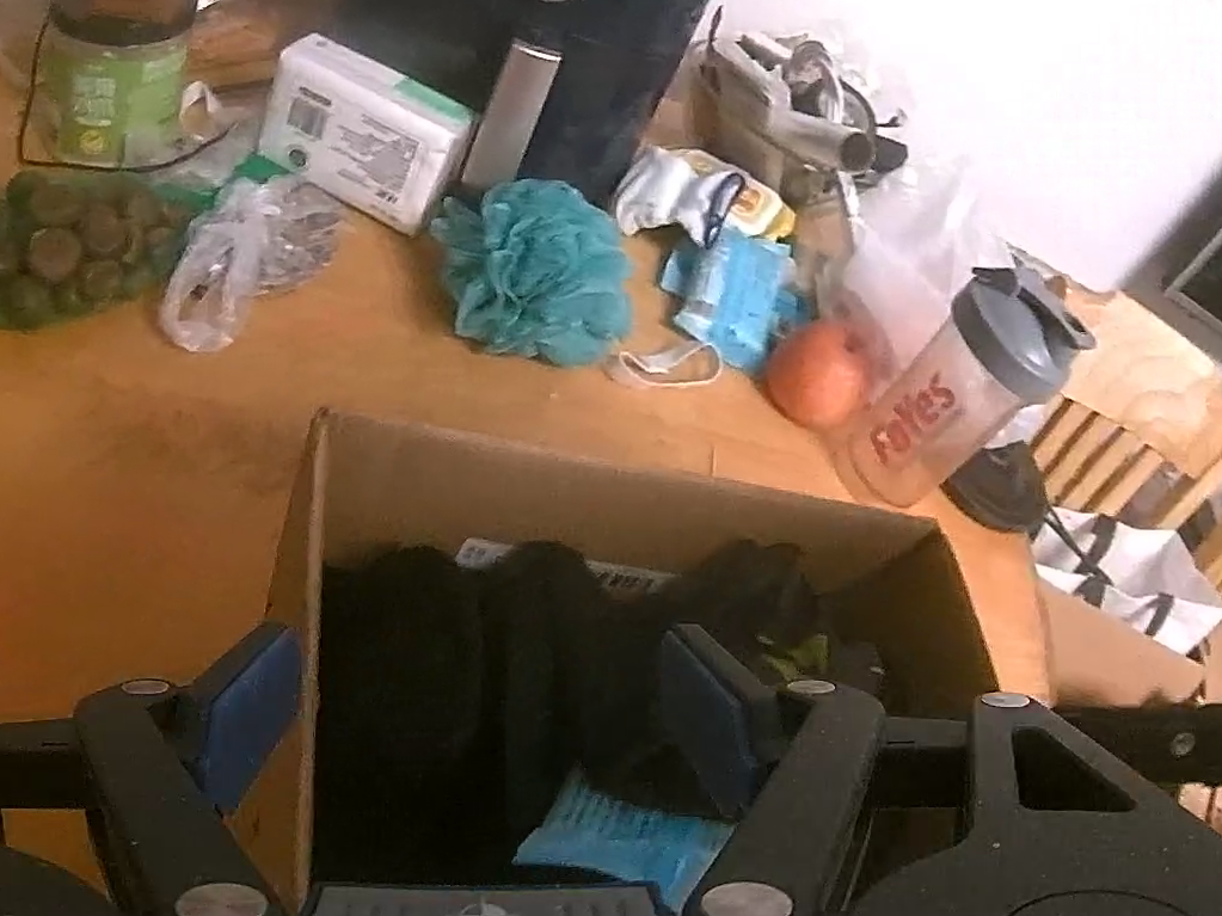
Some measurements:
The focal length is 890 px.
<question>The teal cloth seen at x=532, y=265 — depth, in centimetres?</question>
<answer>49.9 centimetres or so.</answer>
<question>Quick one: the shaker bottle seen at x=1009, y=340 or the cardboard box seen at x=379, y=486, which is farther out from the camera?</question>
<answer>That would be the shaker bottle.</answer>
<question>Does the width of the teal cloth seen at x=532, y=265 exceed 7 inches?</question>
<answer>No.</answer>
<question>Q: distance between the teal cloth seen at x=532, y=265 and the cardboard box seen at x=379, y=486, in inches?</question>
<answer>~9.6 inches</answer>
